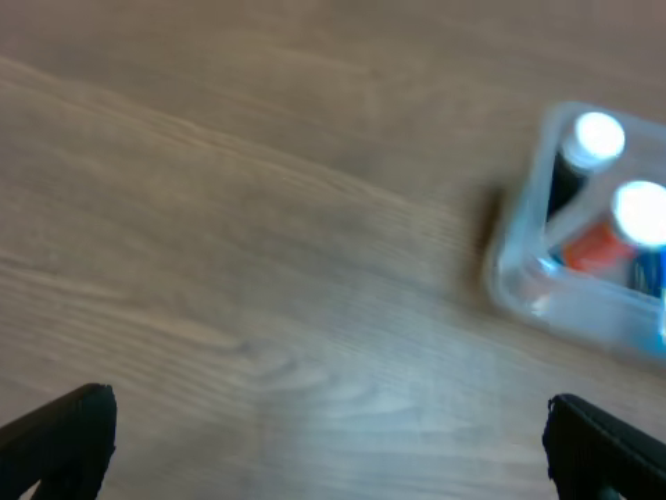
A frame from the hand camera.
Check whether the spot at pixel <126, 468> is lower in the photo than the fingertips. Yes
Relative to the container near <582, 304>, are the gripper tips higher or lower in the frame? Lower
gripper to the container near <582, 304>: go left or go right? Right
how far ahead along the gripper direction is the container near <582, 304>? 18.3 cm
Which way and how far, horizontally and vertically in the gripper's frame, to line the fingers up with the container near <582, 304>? Right by 16.9 cm, then down by 9.2 cm
